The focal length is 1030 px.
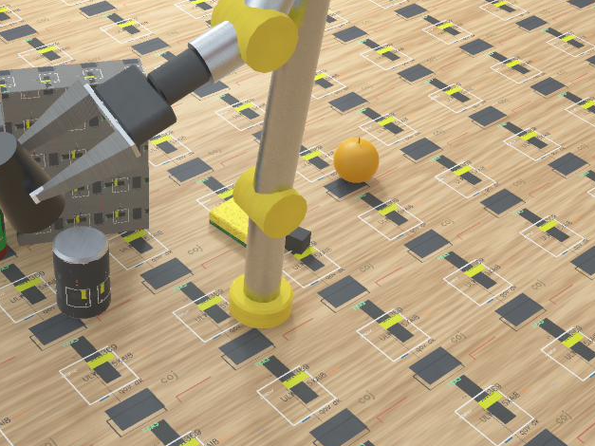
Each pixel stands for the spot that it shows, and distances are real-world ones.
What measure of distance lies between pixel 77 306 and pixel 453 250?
22.74 inches

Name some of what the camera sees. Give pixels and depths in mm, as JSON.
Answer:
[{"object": "cube", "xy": [298, 240], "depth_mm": 1527}, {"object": "can", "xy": [82, 271], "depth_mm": 1338}, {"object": "cup", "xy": [16, 182], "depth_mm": 1037}]

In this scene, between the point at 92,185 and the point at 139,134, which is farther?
the point at 92,185

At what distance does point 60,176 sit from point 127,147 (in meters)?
0.076

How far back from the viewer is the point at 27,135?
43.01 inches

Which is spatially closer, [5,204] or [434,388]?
[5,204]

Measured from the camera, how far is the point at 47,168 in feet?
4.692

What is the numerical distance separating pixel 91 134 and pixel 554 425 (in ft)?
2.398

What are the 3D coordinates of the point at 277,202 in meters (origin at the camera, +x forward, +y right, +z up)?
(1.277, -0.025, 0.025)

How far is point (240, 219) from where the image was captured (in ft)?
5.102

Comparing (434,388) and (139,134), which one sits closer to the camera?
(139,134)

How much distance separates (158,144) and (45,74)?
1.222ft

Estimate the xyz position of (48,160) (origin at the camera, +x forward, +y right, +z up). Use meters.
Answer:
(1.423, -0.345, 0.086)

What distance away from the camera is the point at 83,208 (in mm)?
1493

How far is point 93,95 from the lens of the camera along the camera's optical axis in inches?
43.46

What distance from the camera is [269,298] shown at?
1.399 meters

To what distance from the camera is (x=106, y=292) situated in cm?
139.2

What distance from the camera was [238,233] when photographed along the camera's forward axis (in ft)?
5.047
